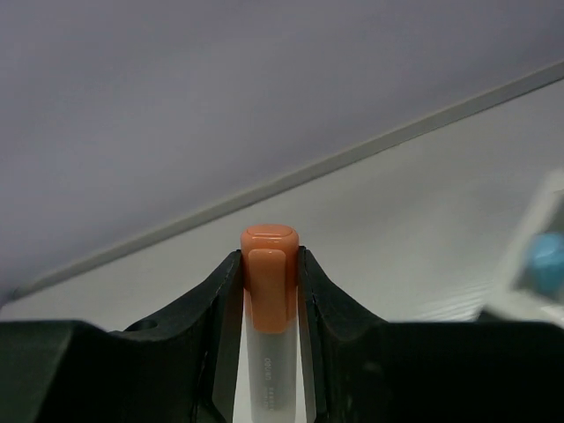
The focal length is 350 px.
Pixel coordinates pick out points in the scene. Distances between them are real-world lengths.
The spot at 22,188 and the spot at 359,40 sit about 473 millimetres from each other.
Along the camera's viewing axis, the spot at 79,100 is 375 millimetres out.
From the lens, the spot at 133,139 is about 431 millimetres away.
